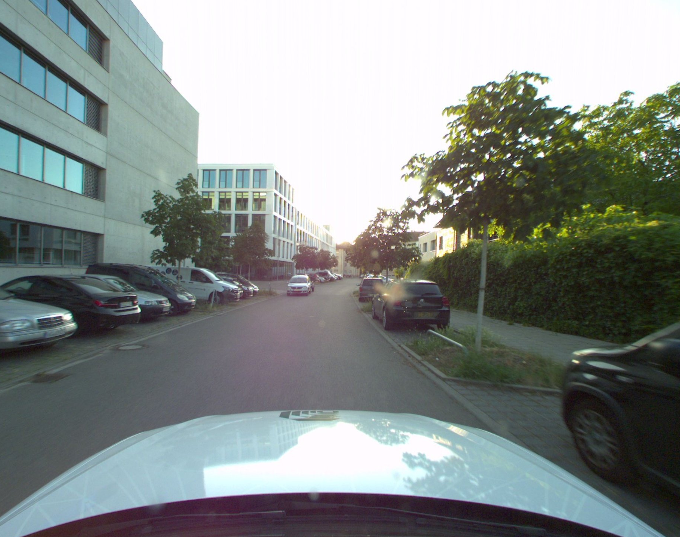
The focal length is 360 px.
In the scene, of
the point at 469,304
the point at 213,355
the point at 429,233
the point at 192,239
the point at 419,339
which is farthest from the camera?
the point at 429,233

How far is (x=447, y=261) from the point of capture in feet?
58.8

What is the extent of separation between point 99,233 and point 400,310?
654 inches

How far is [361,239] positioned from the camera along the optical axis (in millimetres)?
16611

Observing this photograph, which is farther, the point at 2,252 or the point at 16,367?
the point at 2,252

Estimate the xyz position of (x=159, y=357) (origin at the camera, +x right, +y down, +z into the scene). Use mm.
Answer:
(-3479, 1689, 6618)

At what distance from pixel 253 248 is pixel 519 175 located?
2441 cm

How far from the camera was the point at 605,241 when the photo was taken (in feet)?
27.8

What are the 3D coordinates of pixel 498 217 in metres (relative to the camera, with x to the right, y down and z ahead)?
(2.75, -0.90, 6.73)

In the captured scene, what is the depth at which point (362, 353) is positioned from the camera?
734 cm

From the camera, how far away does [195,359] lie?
21.2ft

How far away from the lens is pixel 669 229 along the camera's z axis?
26.4 ft

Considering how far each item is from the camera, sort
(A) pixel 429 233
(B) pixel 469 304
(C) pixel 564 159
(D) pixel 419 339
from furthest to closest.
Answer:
(A) pixel 429 233, (B) pixel 469 304, (D) pixel 419 339, (C) pixel 564 159

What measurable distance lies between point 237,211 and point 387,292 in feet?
159

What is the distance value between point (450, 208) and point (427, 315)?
143 inches

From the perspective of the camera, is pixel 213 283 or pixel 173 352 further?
pixel 213 283

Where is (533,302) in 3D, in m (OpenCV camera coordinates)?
(5.77, 1.03, 11.59)

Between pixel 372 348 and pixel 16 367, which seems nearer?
pixel 16 367

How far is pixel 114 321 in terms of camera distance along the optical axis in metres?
7.90

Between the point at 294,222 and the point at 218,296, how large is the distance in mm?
51559

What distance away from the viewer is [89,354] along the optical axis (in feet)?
21.7

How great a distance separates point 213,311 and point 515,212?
41.1 ft

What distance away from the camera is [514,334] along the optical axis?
9.86 meters
